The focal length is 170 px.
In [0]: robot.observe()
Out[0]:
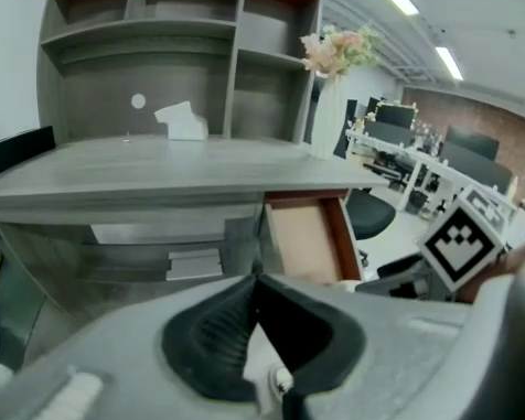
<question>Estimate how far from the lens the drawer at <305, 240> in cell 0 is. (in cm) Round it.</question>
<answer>37</answer>
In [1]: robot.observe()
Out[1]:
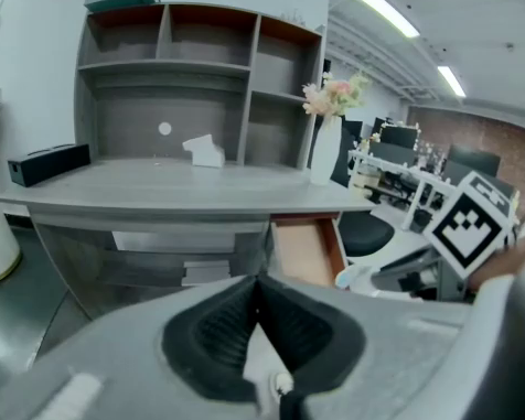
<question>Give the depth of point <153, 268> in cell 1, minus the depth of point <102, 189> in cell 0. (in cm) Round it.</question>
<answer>45</answer>
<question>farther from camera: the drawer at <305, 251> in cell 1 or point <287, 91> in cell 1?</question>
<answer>point <287, 91> in cell 1</answer>
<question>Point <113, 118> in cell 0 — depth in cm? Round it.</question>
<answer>39</answer>
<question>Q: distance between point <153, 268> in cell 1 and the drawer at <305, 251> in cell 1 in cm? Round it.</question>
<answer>60</answer>
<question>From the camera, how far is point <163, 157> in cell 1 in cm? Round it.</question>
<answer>58</answer>
